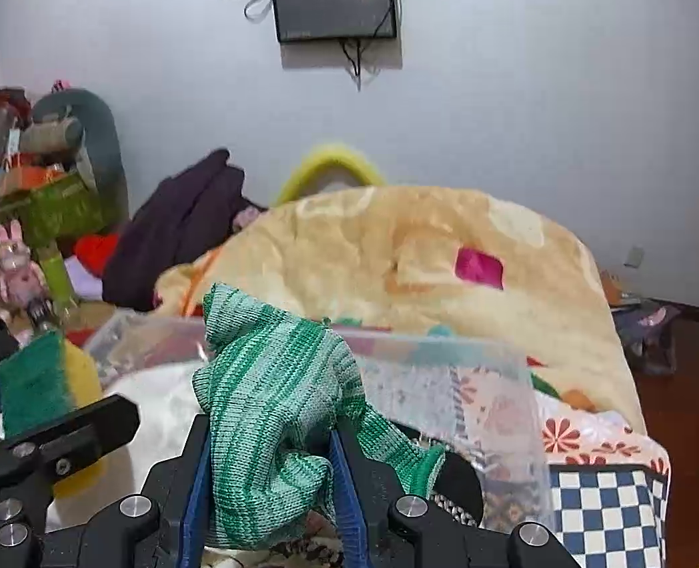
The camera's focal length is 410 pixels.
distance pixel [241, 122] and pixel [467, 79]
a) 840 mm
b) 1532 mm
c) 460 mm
a
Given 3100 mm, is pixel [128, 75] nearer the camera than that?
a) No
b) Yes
b
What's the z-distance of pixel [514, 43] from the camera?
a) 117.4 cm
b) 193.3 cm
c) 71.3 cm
a
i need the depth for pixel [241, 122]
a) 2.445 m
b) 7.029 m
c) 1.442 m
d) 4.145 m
c
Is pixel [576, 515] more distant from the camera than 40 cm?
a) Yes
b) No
b
